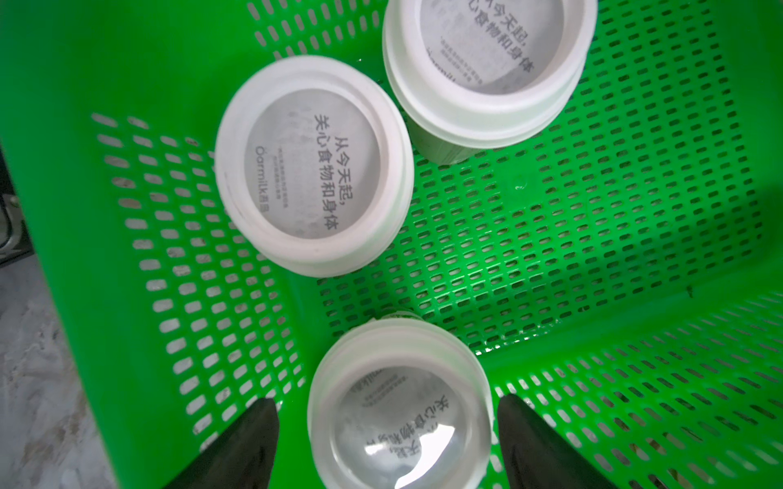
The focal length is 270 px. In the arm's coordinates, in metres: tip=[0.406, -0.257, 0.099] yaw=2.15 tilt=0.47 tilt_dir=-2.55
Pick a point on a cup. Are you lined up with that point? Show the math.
Cup: at (398, 360)
Spot straight below the gripper: (387, 403)
Offset right in the picture ≈ 0.003 m
Offset up in the picture ≈ 0.017 m
Picture right, in the arm's axes = (cos(yaw), sin(yaw)) = (cos(2.15), sin(2.15)) = (-0.547, 0.837)
Picture up, in the arm's axes = (-sin(yaw), cos(yaw)) = (-0.837, -0.547)
Move = offset right × picture right + offset up × picture up = 0.003 × (-0.547, 0.837) + 0.017 × (-0.837, -0.547) = (-0.016, -0.007) m
Target = tip + move = (0.406, -0.257) + (-0.016, -0.007) = (0.390, -0.264) m
Distance to move = √((-0.016)² + (-0.007)²) = 0.017 m
Lined up (within 0.02 m)? 0.017 < 0.02, so yes
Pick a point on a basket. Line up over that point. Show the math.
Basket: at (635, 381)
Spot straight below the gripper: (387, 403)
Offset right in the picture ≈ 0.123 m
Offset up in the picture ≈ -0.010 m, ignoring height (the point only appears above the landing spot because of the viewpoint)
Picture right, in the arm's axes = (cos(yaw), sin(yaw)) = (cos(2.15), sin(2.15)) = (-0.547, 0.837)
Picture up, in the arm's axes = (-sin(yaw), cos(yaw)) = (-0.837, -0.547)
Move = offset right × picture right + offset up × picture up = 0.123 × (-0.547, 0.837) + (-0.010) × (-0.837, -0.547) = (-0.059, 0.108) m
Target = tip + move = (0.406, -0.257) + (-0.059, 0.108) = (0.347, -0.149) m
Distance to move = √((-0.059)² + 0.108²) = 0.123 m
Lined up to begin with (within 0.02 m)? 0.123 ≥ 0.02, so no
